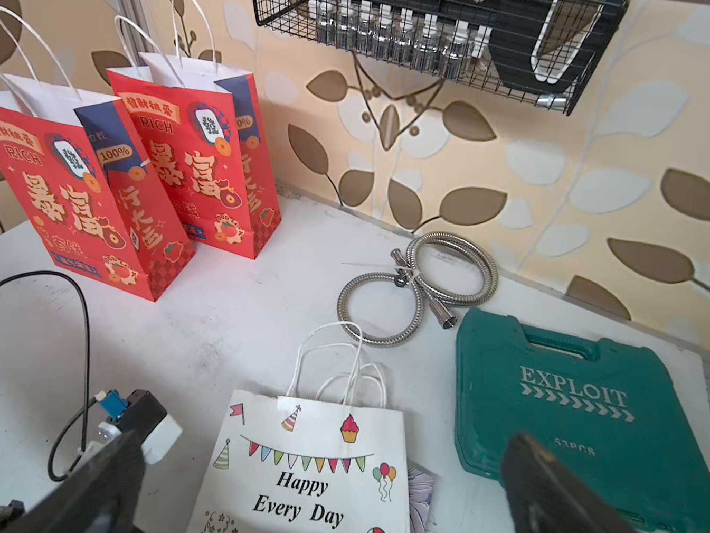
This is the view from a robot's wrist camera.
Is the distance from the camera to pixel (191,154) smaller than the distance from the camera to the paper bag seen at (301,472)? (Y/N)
N.
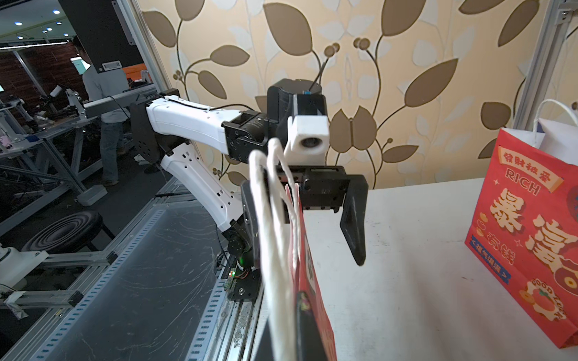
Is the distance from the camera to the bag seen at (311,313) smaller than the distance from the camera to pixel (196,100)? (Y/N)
Y.
